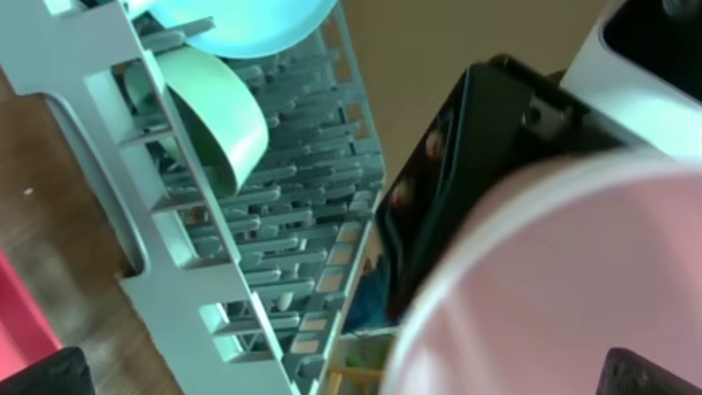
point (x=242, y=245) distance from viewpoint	20.2 in
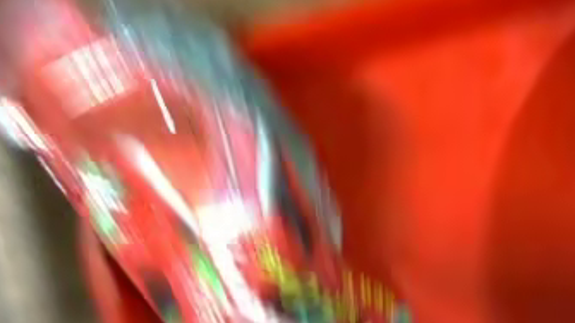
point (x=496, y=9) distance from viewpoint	5.4 in
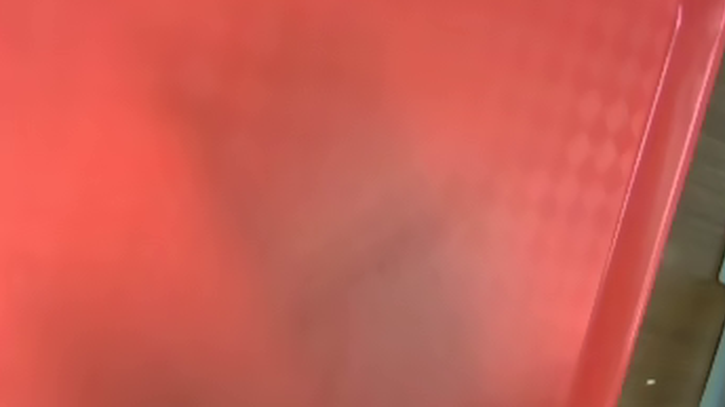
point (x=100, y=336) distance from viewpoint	7.9 in
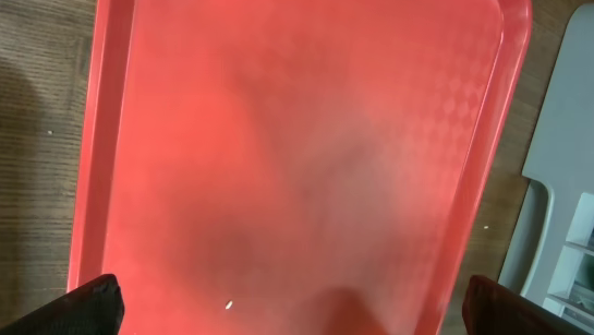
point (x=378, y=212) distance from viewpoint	10.9 in
